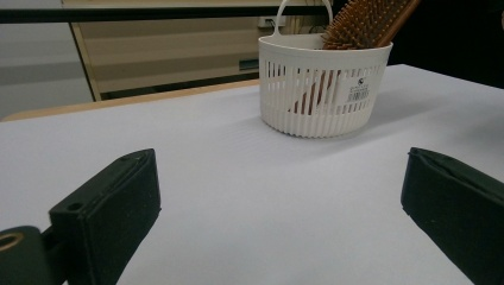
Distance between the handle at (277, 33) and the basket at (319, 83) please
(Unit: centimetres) 10.2 cm.
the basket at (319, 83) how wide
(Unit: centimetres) 9.7 cm.
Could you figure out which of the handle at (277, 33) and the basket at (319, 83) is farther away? The handle.
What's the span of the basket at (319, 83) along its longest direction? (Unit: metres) 0.137 m.
